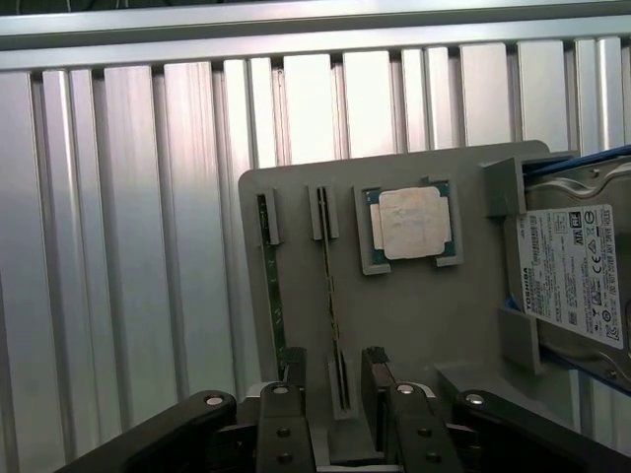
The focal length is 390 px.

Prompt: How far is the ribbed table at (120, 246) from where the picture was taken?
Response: 25.8 cm

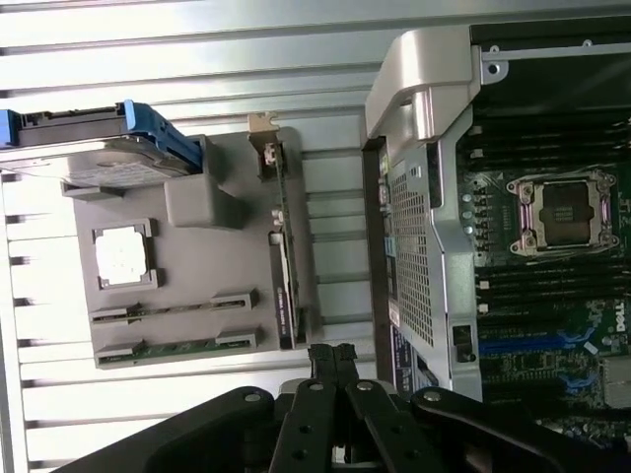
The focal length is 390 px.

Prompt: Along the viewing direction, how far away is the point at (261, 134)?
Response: 25.2 cm

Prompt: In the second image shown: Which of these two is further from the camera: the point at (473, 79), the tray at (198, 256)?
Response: The tray at (198, 256)

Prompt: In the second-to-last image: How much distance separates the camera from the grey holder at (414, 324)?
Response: 25.3 cm

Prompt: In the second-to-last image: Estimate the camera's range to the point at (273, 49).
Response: 25.5 cm

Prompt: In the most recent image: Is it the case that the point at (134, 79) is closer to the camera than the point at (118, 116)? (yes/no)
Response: No

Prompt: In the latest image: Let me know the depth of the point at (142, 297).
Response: 36.0 cm

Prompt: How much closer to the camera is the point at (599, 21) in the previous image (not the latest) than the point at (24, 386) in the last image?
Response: 11.1 cm

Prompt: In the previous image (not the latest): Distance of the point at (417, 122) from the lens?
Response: 25.9 cm

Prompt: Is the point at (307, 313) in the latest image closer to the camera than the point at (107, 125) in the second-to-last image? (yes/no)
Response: No

